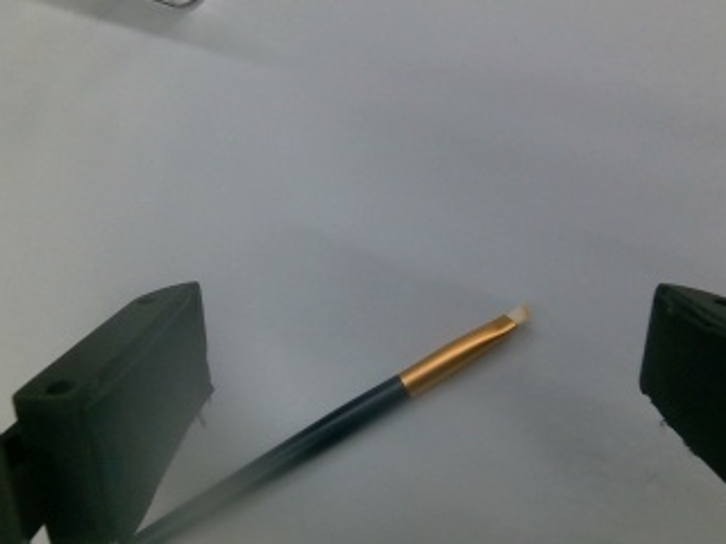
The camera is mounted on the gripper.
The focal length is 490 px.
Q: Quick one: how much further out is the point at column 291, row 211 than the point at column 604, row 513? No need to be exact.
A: 50 mm
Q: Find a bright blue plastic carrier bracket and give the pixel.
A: I can't answer that: there isn't a bright blue plastic carrier bracket in the photo.
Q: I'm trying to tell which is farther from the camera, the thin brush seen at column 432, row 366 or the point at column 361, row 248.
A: the point at column 361, row 248
